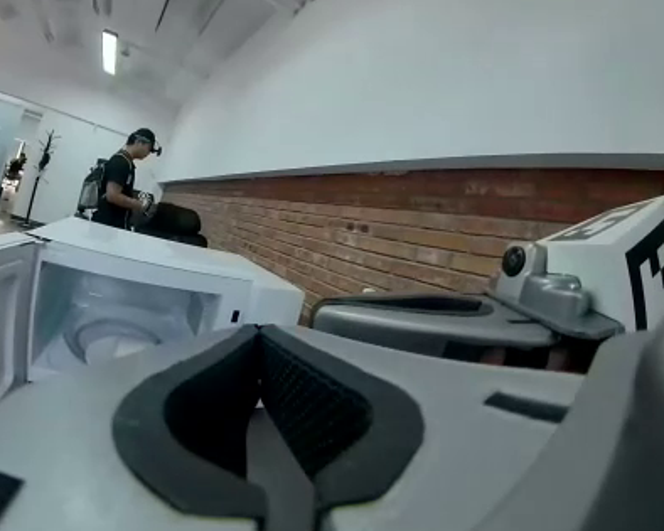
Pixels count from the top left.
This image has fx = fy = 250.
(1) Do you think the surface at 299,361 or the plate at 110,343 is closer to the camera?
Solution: the surface at 299,361
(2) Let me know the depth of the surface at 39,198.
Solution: 225.4 cm
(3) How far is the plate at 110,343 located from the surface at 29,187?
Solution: 480.1 cm
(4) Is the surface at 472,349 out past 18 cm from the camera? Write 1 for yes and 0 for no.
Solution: 0
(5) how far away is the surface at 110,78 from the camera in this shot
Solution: 247.8 cm
